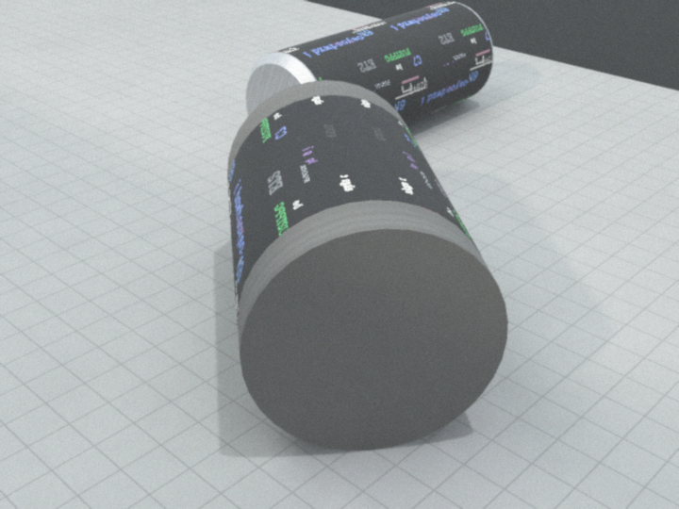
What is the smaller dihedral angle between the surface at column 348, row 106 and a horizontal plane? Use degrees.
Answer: 7
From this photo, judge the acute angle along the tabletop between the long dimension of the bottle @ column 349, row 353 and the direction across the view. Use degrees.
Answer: 82
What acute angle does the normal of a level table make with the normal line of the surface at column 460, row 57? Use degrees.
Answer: 71
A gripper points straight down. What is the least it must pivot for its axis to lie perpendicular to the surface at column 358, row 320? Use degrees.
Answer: 90
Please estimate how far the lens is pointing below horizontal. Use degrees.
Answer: 30
